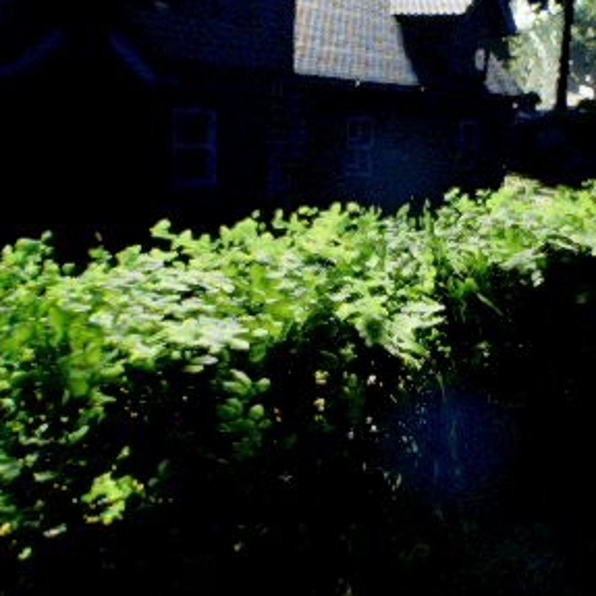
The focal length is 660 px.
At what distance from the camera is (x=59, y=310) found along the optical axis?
9.59ft

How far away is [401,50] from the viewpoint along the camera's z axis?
19090mm

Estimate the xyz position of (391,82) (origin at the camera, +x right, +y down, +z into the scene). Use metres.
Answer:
(2.63, -5.81, 17.53)

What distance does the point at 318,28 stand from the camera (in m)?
17.3

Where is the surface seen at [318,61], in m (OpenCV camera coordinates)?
(0.65, -5.79, 16.24)

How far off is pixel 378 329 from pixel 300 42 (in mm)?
14065

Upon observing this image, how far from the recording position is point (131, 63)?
12.4m

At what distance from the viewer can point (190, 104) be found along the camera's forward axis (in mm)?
14176

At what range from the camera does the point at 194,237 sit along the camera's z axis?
47.2 ft

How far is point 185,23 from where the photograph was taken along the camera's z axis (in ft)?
44.8

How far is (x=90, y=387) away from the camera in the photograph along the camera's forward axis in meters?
2.96

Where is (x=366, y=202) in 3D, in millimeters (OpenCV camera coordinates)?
(2055, -2694, 18419)

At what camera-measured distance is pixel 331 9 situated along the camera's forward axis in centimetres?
1837

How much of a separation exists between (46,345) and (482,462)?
4112 mm

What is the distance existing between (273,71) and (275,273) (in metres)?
11.6
